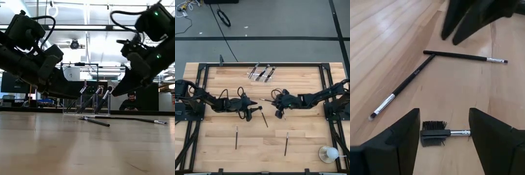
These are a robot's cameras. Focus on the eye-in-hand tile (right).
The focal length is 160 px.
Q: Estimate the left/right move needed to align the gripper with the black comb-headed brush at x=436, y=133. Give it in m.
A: 0.005 m left.
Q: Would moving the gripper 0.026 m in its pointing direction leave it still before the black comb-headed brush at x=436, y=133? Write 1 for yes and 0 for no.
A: 1
